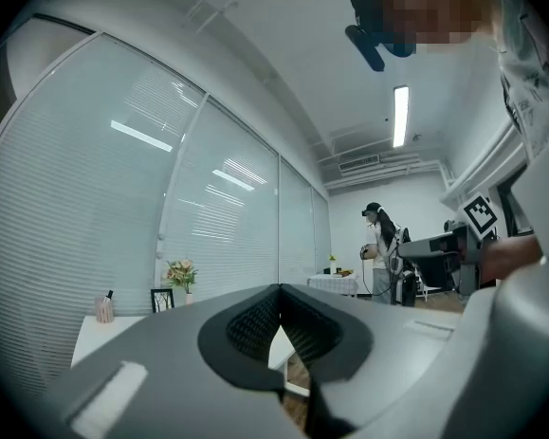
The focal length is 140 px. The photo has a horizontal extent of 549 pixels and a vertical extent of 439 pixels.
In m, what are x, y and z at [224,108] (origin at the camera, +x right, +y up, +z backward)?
(-0.475, 1.032, -1.088)

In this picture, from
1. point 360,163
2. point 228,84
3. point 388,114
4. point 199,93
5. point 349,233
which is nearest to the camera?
point 199,93

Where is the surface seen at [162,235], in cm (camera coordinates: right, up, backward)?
(-59.1, -8.9, -64.8)

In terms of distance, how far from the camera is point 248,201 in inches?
49.02

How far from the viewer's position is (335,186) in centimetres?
351.4

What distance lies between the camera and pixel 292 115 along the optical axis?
7.644 feet

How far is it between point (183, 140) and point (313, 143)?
2904 mm

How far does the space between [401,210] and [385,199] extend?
47.1 centimetres

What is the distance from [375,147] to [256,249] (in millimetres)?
3560

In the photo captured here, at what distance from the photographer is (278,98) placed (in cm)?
200.3

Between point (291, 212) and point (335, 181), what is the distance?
7.366 ft

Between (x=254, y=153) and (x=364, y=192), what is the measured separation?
3193 mm

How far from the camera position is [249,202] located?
1249 mm

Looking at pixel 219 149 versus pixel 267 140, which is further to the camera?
pixel 267 140

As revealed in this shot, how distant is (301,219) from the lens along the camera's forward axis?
2077mm

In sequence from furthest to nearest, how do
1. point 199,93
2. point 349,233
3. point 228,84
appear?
point 349,233 → point 228,84 → point 199,93

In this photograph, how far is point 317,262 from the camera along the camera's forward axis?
7.729ft

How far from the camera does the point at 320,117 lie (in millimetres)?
2222

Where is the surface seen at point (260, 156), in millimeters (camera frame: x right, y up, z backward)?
(-157, 680, -1467)

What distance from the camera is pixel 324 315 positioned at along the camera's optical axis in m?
0.06

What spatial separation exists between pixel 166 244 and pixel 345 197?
3.84m

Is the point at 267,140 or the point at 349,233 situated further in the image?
the point at 349,233

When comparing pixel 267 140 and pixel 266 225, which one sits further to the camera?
pixel 267 140
